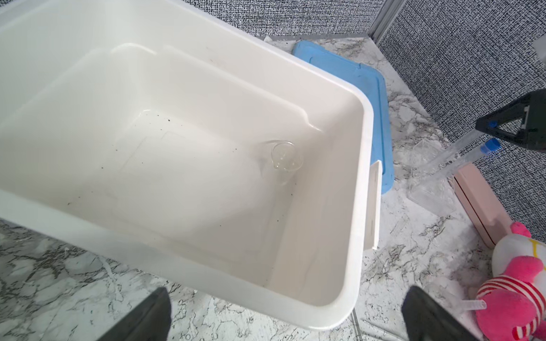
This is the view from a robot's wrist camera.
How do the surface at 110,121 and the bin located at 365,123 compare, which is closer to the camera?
the bin located at 365,123
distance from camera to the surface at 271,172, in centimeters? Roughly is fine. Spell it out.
thirty-nine centimetres
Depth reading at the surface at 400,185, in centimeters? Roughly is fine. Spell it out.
forty-five centimetres
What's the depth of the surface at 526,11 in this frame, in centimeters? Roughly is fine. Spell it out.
forty-four centimetres
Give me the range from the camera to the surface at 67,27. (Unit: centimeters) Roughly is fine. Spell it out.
twenty-three centimetres
